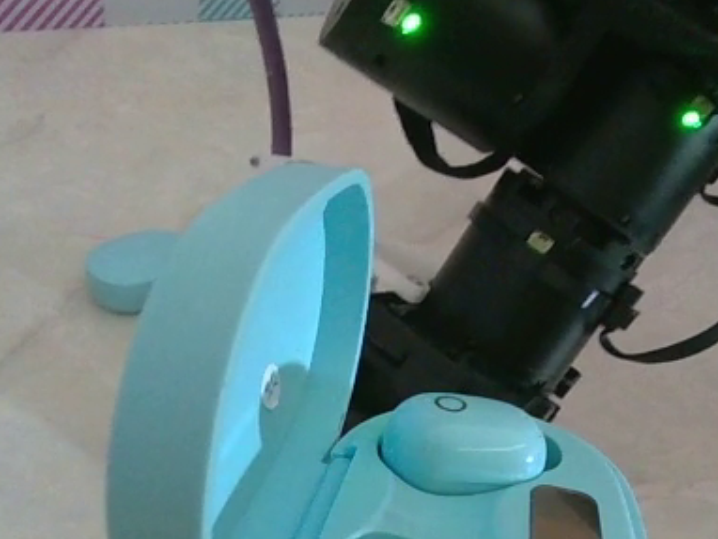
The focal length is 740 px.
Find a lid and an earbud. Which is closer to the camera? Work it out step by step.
Lid: at (202, 462), depth ≈ 5.5 cm
Earbud: at (448, 444), depth ≈ 8.9 cm
Compare the depths: 5.5 < 8.9
Answer: lid
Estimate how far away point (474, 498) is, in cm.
8.9
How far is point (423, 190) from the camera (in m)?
0.570
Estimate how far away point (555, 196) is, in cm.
22.7
